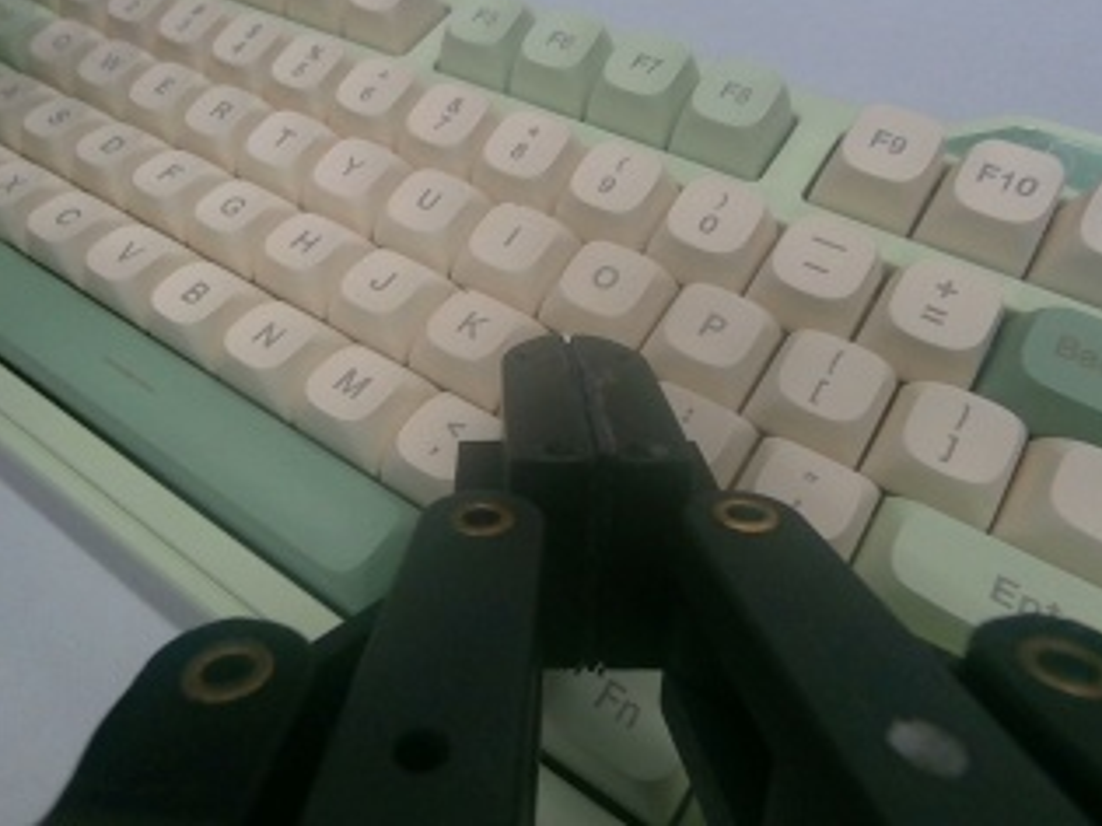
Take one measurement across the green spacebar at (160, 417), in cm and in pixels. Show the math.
Real size ~ 1.7 cm
Edge pixels: (135, 456), (193, 369)
Size in the image = sqrt((193 - 135)**2 + (456 - 369)**2) = 105 px
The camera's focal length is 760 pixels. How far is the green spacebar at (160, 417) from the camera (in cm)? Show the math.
Depth = focal length * real size / size in the image = 760 * 1.7 / 105 = 12.3 cm
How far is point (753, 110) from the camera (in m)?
0.136
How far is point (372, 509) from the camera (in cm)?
11.1
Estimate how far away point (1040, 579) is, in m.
0.095
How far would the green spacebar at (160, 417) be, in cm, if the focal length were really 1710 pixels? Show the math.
Depth = focal length * real size / size in the image = 1710 * 1.7 / 105 = 27.7 cm
